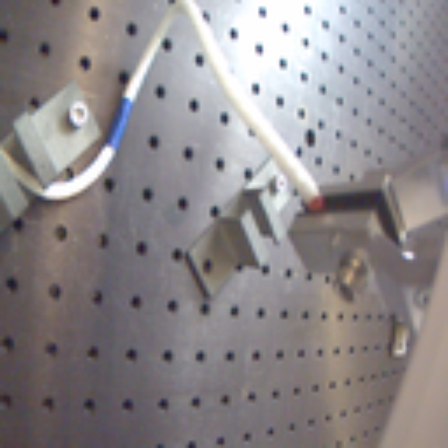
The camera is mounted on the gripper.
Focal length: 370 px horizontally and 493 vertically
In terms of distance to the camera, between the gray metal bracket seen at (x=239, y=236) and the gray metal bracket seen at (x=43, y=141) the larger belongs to the gray metal bracket seen at (x=239, y=236).
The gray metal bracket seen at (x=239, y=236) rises 0.03 metres from the tabletop.
